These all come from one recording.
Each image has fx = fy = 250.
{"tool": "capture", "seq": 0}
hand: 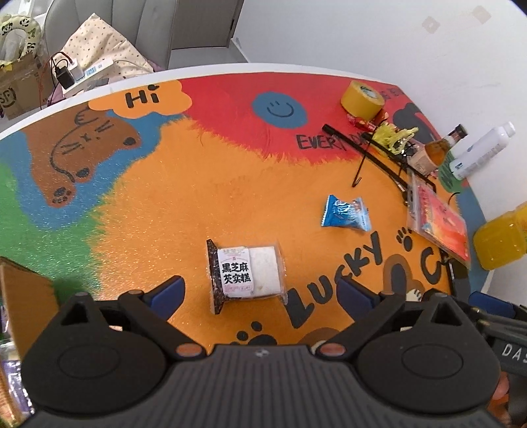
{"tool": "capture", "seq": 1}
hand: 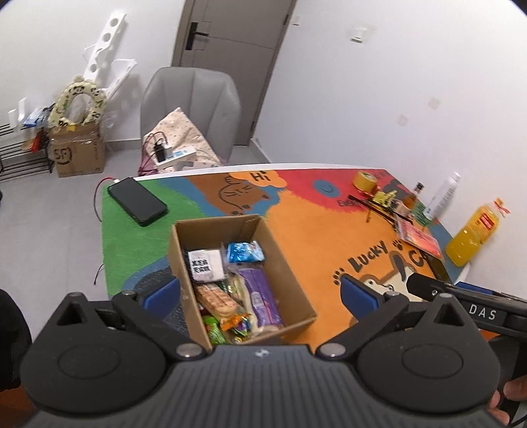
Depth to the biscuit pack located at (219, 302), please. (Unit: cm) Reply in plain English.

Estimated at 33.5 cm.

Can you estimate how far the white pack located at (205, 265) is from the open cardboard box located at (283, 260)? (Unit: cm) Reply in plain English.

The distance is about 12.2 cm.

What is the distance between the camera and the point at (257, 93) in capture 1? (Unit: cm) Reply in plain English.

The depth is 204.4 cm.

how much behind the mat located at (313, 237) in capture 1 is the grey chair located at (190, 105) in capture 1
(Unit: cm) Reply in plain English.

Around 47.4 cm, I think.

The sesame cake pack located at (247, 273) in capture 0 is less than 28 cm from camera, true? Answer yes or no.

yes

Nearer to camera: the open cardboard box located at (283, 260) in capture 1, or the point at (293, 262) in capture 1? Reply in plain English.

The open cardboard box located at (283, 260) in capture 1 is nearer the lens.

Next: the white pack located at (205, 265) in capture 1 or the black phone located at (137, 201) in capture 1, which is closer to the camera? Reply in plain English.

The white pack is nearer.

